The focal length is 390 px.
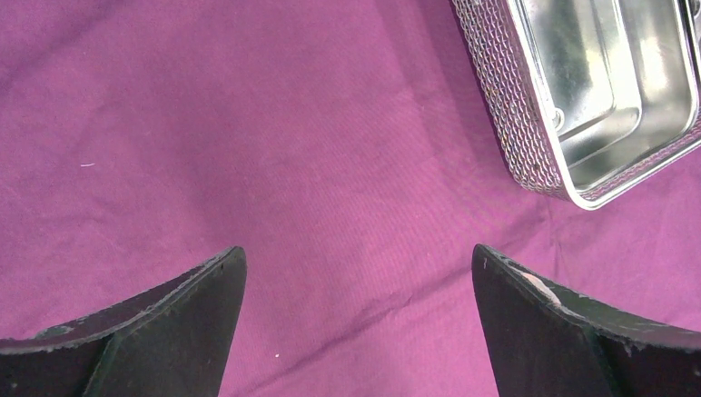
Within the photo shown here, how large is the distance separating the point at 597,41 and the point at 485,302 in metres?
0.32

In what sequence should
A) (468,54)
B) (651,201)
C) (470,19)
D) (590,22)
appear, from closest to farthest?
1. (470,19)
2. (468,54)
3. (590,22)
4. (651,201)

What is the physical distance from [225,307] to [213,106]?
0.17 m

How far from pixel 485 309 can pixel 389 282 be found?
0.601ft

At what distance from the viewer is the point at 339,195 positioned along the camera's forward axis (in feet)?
0.96

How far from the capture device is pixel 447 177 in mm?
315

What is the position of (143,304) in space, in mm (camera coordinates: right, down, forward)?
(-47, 24, 91)

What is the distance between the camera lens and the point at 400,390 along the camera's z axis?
322 mm

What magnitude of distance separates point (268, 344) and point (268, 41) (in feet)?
0.70

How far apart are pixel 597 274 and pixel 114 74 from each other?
0.43 m

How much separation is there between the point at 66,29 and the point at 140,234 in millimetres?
129

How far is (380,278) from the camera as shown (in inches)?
12.10

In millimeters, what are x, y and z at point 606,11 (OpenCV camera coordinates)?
(222, -162, 334)

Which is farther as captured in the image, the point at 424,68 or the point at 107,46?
the point at 424,68

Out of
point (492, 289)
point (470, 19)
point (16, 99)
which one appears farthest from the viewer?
point (470, 19)

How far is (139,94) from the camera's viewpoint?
0.25m

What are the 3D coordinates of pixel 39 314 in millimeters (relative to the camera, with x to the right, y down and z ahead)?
(-193, 72, 247)

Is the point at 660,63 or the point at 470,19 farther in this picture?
the point at 660,63

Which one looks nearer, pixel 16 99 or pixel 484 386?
pixel 16 99

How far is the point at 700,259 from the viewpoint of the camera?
1.339 ft

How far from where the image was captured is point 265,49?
26.8cm

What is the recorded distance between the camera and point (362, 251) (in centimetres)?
30.1

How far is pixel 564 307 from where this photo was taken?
0.276 ft
